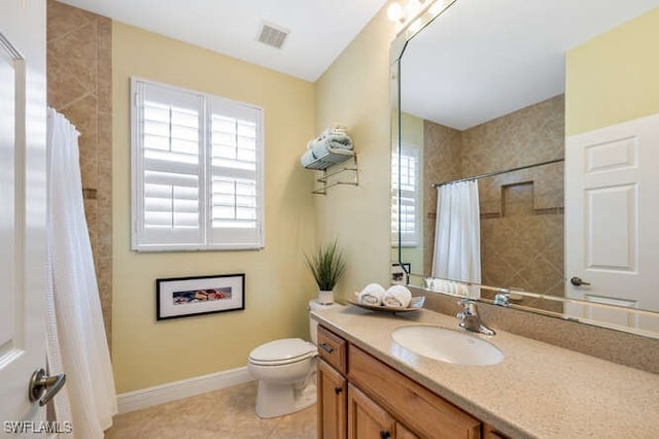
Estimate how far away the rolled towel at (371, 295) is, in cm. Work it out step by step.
Edge pixels: (357, 295), (384, 295)
True size ≈ 13.8 cm
Size in the image = 384 - 357 = 27 px
Focal length ≈ 280 px
Depth = focal length * true size / size in the image = 280 * 13.8 / 27 = 143.1 cm
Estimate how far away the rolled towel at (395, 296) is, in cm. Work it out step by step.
Edge pixels: (383, 297), (412, 297)
True size ≈ 14.3 cm
Size in the image = 412 - 383 = 29 px
Depth = focal length * true size / size in the image = 280 * 14.3 / 29 = 138.1 cm
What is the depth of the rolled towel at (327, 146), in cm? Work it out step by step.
Edge pixels: (307, 149), (353, 144)
True size ≈ 34.0 cm
Size in the image = sqrt((353 - 307)^2 + (149 - 144)^2) = 46 px
Depth = focal length * true size / size in the image = 280 * 34.0 / 46 = 207.0 cm
